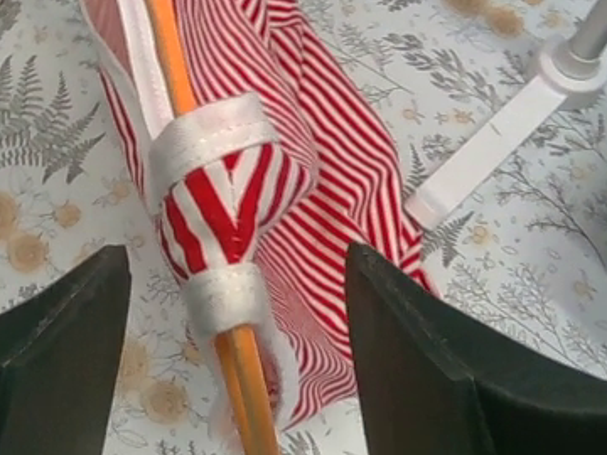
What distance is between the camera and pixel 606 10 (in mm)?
457

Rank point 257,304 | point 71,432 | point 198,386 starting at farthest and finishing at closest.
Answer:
point 198,386
point 257,304
point 71,432

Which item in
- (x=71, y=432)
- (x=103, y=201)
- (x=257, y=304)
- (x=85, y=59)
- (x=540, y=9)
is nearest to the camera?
(x=71, y=432)

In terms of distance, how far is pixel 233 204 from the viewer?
5.52 inches

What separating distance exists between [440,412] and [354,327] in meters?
0.06

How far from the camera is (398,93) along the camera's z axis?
53.2cm

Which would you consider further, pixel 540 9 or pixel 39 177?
pixel 540 9

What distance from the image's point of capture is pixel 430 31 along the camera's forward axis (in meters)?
0.55

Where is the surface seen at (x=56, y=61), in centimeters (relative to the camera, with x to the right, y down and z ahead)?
(-20.2, -13.6, 51.7)

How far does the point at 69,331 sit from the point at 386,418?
0.05m

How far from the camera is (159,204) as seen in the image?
0.15 m

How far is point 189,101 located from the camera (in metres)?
0.15

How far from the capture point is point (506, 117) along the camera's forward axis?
512 millimetres

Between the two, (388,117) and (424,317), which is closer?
(424,317)

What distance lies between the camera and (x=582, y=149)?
1.741 ft

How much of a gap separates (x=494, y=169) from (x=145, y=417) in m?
0.31

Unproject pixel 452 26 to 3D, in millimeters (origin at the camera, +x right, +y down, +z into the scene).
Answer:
(124, -169, 556)

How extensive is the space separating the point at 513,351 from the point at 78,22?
0.52 m

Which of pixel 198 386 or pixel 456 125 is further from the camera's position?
pixel 456 125

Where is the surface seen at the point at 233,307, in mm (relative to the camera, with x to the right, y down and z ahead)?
(-15, 16, 138)

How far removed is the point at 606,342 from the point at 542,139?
0.16 metres

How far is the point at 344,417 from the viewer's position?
0.46 m

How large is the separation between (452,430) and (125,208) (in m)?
0.43
